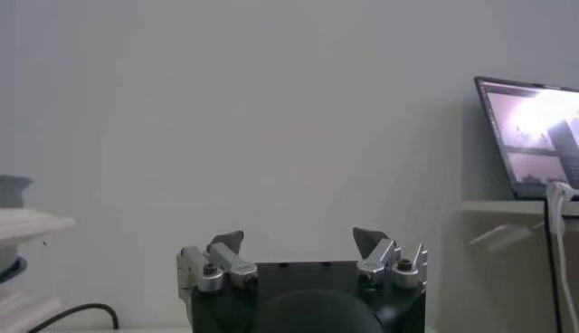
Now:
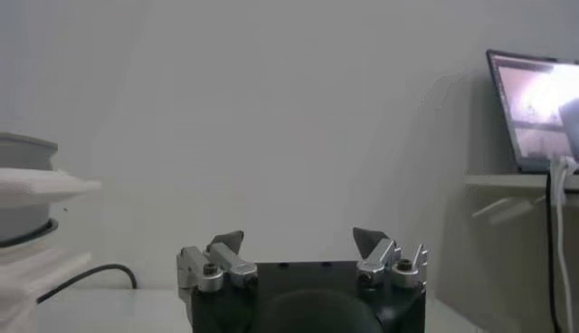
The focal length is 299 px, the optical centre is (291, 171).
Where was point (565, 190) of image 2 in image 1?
[564, 216]
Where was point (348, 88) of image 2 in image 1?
[340, 115]
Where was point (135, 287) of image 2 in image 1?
[116, 326]
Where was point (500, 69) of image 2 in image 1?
[489, 95]
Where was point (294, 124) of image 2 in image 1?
[285, 151]
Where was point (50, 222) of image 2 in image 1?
[18, 262]
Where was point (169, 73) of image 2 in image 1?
[159, 102]
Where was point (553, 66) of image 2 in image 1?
[539, 91]
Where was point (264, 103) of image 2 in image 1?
[255, 131]
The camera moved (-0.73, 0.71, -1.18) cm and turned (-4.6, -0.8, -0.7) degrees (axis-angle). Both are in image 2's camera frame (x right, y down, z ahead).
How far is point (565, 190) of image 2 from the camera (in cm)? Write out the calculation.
Same point in image 1: (564, 216)
Lens distortion: small
With the camera's turn undone = (564, 216) rotated by (4.6, 0.8, 0.7) degrees = (569, 195)
Shift in y = 195 - 190 = 5 px, too small to triangulate
Estimated depth ~ 38.1 cm
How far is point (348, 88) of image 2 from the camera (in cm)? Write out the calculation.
Same point in image 1: (340, 115)
Lens distortion: small
With the camera's turn undone = (340, 115) rotated by (4.6, 0.8, 0.7) degrees = (346, 90)
Shift in x = 346 - 348 = -2 px, too small to triangulate
Estimated depth ~ 55.2 cm
